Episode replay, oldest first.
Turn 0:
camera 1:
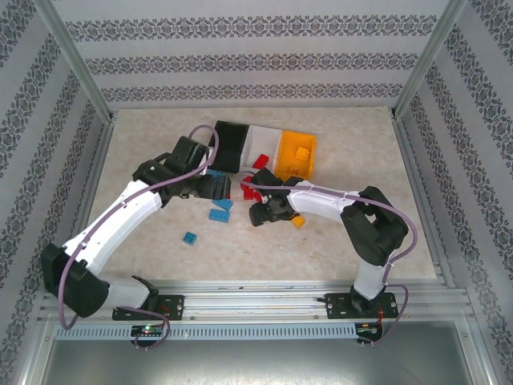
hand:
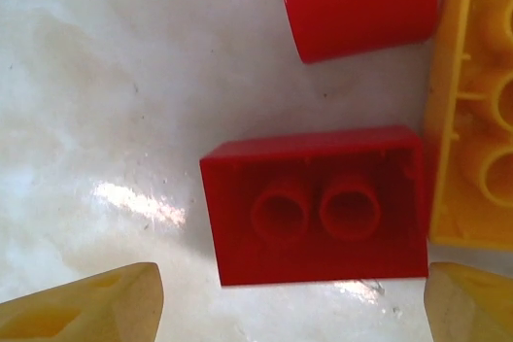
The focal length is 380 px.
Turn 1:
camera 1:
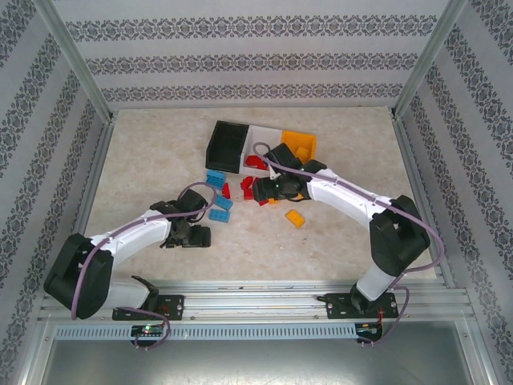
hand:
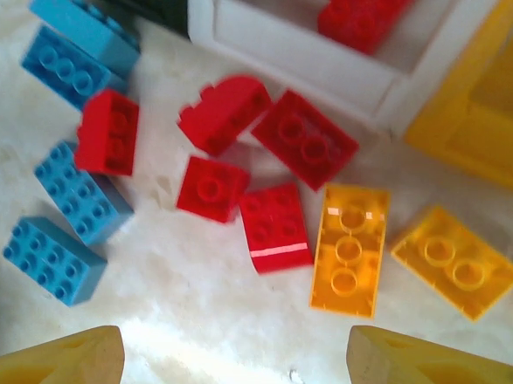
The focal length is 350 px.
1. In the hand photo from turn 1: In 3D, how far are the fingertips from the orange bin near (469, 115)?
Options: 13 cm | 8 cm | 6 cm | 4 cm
13 cm
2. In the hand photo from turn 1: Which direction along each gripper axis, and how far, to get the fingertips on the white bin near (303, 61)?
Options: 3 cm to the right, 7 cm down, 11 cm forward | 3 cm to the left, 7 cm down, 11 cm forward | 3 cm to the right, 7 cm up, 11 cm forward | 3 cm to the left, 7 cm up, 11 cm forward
3 cm to the right, 7 cm up, 11 cm forward
